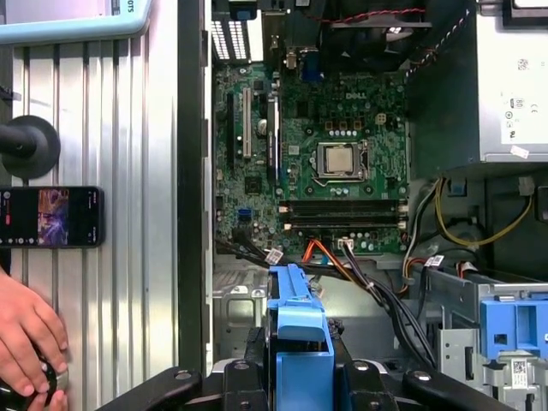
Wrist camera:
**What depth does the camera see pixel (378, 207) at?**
about 42.3 cm

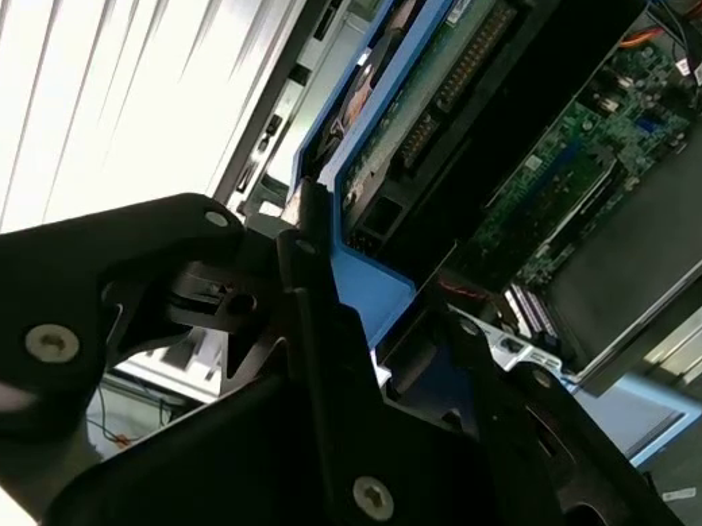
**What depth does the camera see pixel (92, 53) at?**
about 46.9 cm

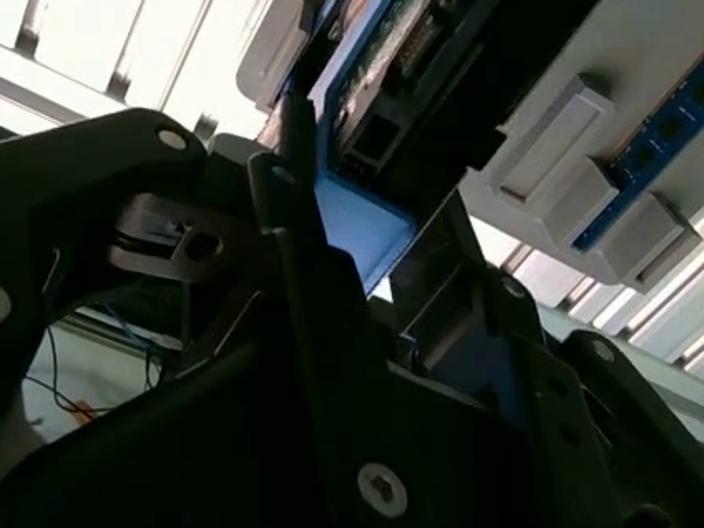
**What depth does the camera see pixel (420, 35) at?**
about 10.7 cm

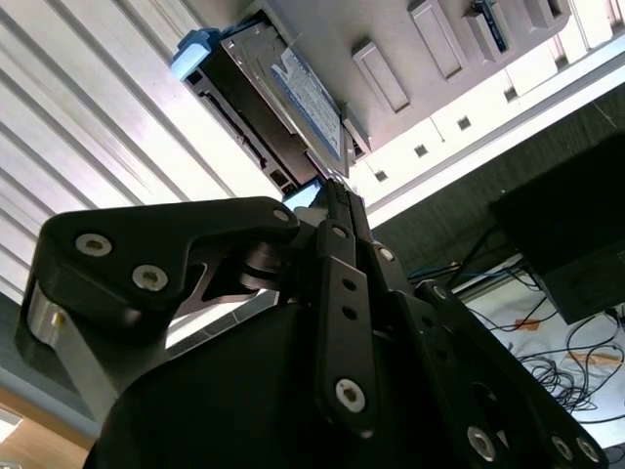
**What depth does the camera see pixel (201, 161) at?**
about 33.8 cm

